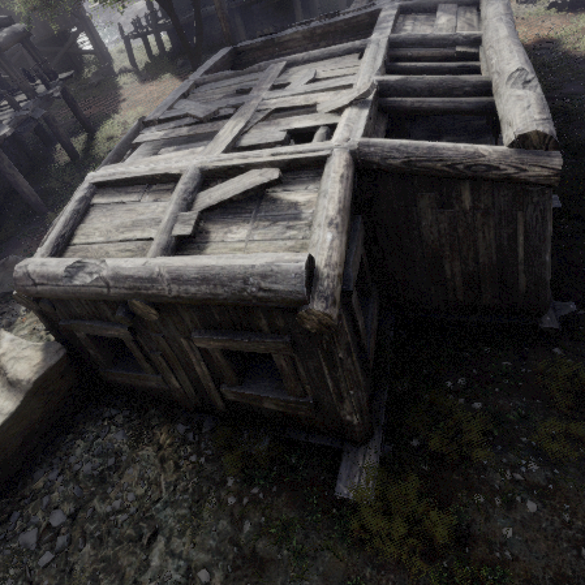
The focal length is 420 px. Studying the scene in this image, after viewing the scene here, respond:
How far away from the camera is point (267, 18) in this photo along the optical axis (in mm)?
24440

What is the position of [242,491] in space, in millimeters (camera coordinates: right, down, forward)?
(-716, 2670, 5979)

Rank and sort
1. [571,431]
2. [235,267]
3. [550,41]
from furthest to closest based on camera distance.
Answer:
[550,41] → [571,431] → [235,267]

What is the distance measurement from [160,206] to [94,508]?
4492 mm

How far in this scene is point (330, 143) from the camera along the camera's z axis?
554 cm

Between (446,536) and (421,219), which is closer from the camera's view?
(446,536)

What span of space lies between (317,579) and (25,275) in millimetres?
5326

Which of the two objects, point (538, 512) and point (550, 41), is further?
point (550, 41)

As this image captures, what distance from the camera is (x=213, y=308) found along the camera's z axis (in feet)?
16.0

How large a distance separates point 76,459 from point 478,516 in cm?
575

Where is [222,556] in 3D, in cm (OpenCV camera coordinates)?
(-91, 323, 549)

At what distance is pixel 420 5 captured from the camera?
31.0 feet

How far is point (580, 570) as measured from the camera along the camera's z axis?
4966 mm

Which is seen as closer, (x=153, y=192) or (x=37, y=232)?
(x=153, y=192)

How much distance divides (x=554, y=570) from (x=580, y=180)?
7.54m

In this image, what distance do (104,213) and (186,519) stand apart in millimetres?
4638

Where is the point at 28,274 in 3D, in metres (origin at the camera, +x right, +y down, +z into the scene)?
(-3.76, -0.26, 5.54)

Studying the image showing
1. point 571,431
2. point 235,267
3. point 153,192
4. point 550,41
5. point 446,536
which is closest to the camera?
point 235,267

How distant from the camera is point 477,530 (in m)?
5.31

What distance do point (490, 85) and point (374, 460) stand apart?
5.76 metres

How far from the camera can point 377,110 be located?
6.70 m

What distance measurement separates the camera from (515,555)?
5.12 metres

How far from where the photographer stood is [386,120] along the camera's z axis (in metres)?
6.95
